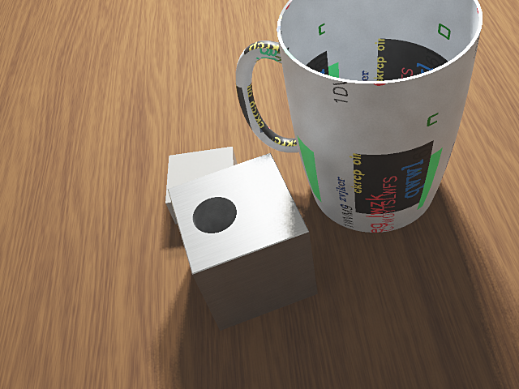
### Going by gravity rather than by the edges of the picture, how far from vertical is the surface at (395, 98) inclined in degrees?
0

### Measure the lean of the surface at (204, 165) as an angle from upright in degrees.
90

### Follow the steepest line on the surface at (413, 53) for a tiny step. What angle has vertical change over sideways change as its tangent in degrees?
87

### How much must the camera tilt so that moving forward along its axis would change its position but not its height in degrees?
51

